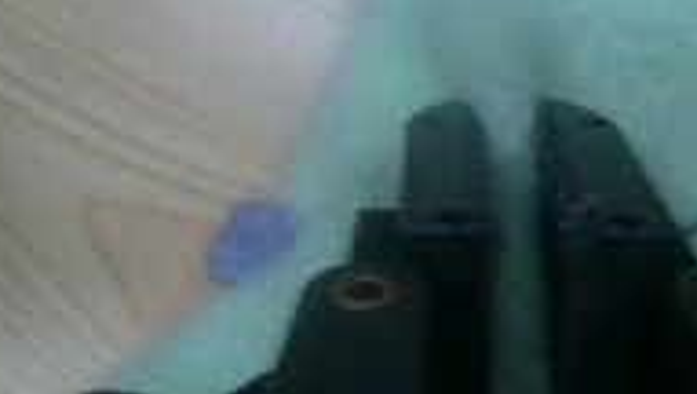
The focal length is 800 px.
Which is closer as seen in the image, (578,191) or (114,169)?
(578,191)

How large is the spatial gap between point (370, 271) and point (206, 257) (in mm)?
61

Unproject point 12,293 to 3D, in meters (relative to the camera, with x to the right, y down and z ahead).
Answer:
(-0.052, 0.015, 0.130)

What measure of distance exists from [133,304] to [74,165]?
0.027 meters

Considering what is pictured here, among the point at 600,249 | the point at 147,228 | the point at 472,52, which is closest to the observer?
the point at 600,249

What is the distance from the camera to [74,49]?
0.145 m

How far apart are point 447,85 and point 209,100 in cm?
5.6

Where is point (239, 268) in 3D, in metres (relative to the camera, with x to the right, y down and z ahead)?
(-0.013, 0.009, 0.101)

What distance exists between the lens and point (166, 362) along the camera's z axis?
0.097 m

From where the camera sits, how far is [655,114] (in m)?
0.085

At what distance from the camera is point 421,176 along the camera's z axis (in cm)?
8.1

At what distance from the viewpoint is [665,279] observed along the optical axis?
0.228 ft

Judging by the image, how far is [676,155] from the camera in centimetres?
8.4

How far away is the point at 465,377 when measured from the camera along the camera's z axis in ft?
0.249

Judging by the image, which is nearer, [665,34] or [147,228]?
[665,34]

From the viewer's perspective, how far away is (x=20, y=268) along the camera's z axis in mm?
131

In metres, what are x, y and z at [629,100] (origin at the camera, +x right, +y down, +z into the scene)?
(0.032, -0.011, 0.086)

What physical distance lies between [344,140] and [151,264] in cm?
4.4

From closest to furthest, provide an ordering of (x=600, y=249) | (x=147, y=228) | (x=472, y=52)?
(x=600, y=249) < (x=472, y=52) < (x=147, y=228)

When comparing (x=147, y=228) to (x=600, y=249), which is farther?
(x=147, y=228)

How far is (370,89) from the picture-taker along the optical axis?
0.102 m

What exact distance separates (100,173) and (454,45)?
6.9cm

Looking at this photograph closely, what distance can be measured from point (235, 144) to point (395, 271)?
6.9 centimetres
